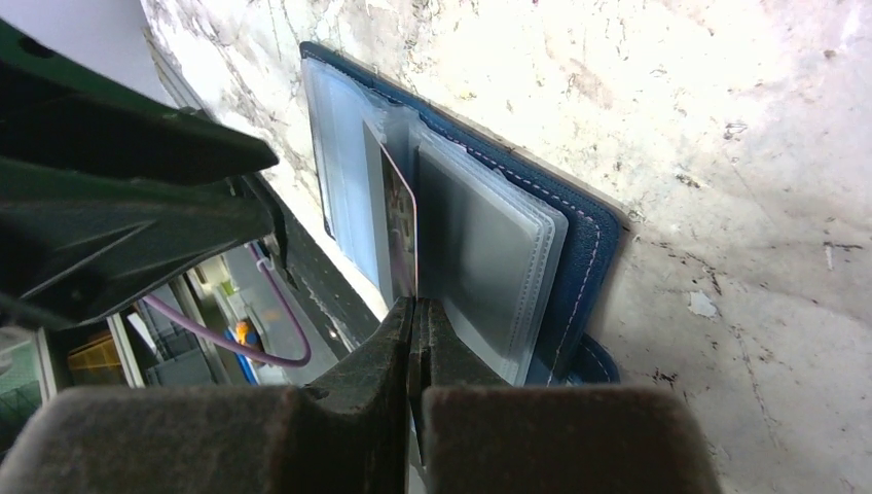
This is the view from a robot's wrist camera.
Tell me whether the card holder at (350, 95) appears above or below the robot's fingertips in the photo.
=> Above
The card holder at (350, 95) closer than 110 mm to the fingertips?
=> Yes
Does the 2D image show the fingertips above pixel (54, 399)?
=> Yes
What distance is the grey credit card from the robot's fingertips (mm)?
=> 32 mm
